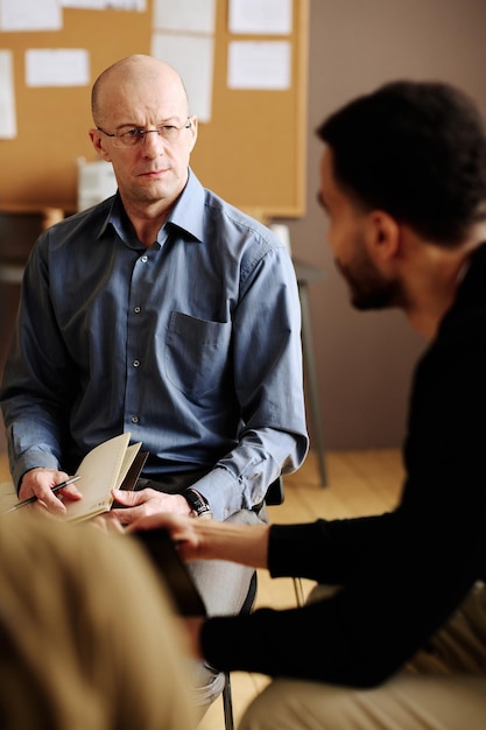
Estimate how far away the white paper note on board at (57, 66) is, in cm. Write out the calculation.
Endpoints: (25, 68), (89, 67)
Real size ~ 22.7 cm
Apparent size = sqrt((89 - 25)**2 + (68 - 67)**2) = 64 px
Focal length ~ 990 px
Depth = focal length * real size / apparent size = 990 * 22.7 / 64 = 351.1 cm
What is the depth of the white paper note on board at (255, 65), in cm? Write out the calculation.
Endpoints: (227, 65), (290, 65)
Real size ~ 22.5 cm
Apparent size = 290 - 227 = 63 px
Depth = focal length * real size / apparent size = 990 * 22.5 / 63 = 353.6 cm
